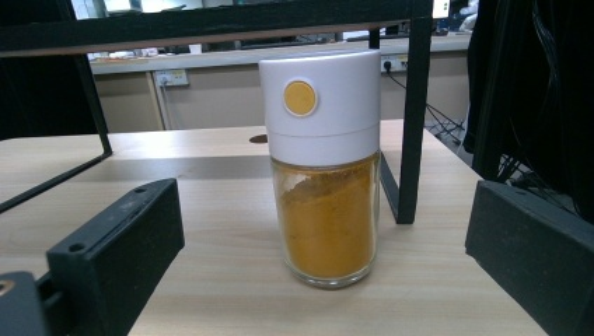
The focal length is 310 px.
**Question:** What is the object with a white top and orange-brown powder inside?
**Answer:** A spice jar

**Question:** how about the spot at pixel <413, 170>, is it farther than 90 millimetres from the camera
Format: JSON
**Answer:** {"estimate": true}

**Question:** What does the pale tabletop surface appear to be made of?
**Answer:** Wood or wood-look laminate

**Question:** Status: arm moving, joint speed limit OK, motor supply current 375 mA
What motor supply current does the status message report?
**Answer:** 375 mA

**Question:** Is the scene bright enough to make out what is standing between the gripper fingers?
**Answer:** Yes, the indoor lighting is bright enough to see it clearly.

